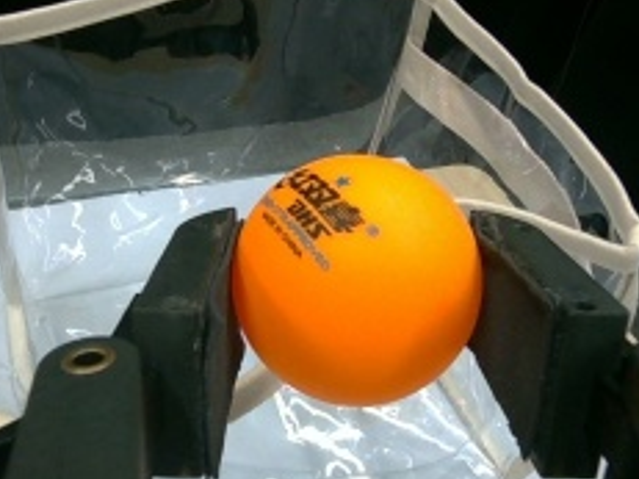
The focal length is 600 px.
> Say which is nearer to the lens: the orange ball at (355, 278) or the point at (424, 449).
orange ball at (355, 278)
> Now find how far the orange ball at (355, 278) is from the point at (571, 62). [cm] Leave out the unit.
142.7
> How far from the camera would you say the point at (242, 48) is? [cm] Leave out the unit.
33.1
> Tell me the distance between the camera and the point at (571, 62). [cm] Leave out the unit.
133.8
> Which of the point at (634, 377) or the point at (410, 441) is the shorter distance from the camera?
point at (634, 377)
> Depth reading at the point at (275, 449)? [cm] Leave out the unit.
33.8
